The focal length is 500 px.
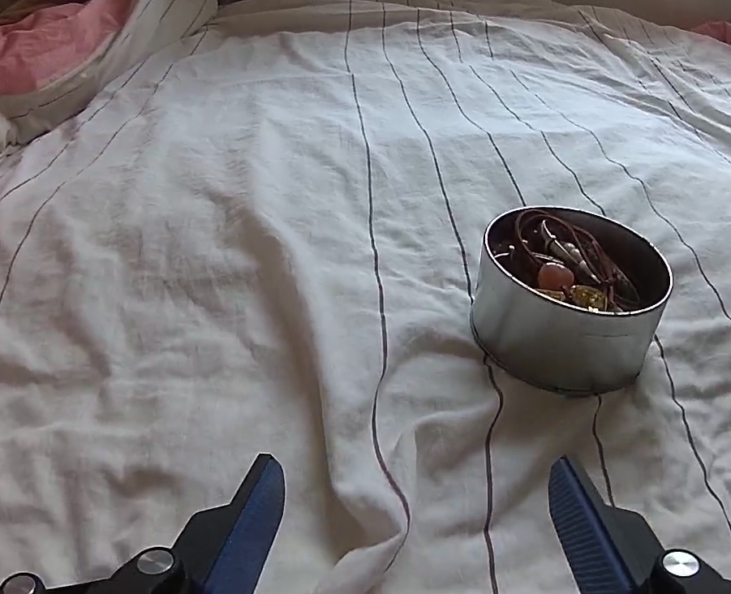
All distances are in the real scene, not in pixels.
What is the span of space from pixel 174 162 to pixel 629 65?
28.32 inches

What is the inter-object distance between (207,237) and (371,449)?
15.7 centimetres

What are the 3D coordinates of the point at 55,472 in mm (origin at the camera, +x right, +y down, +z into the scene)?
(-127, 67, 165)

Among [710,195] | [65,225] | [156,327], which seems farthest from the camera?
[710,195]

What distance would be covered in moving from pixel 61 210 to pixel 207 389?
0.20 metres

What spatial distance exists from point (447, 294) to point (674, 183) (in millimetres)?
256

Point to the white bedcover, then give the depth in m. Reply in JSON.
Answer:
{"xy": [174, 295], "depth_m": 0.243}

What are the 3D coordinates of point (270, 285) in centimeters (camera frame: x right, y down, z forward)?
(-4.6, -0.6, 24.2)

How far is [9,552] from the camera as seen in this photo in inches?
5.34

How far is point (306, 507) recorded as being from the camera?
0.16 metres

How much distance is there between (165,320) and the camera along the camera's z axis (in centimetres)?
23.1

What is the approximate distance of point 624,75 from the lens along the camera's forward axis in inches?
25.77

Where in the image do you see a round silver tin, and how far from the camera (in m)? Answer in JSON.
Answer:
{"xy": [567, 332], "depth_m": 0.196}

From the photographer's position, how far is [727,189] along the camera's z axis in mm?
362

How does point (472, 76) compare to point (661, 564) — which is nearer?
point (661, 564)

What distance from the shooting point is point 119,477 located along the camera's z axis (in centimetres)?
16.5

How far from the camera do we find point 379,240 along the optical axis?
30.3 cm

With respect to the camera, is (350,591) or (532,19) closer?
(350,591)

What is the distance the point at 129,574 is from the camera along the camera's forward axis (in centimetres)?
6.7
